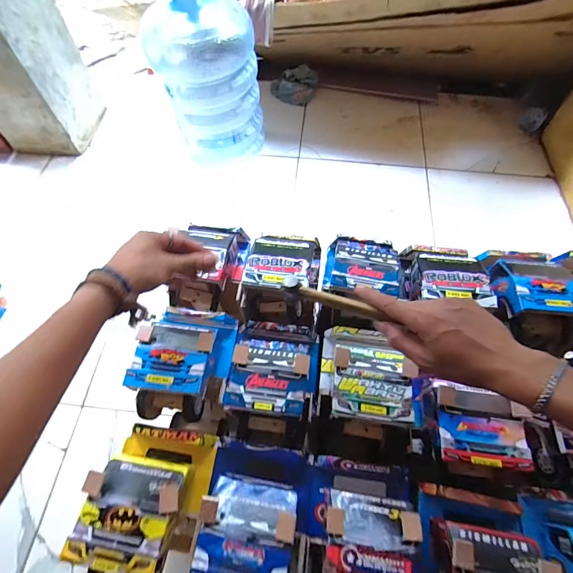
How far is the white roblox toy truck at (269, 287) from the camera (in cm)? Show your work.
Edge pixels: (279, 236), (279, 325)
Actual size ≈ 14.6 cm
Size in pixels = 325 - 236 = 89 px
Focal length ≈ 350 px
Distance from the camera = focal length * actual size / size in pixels = 350 * 14.6 / 89 = 57.4 cm
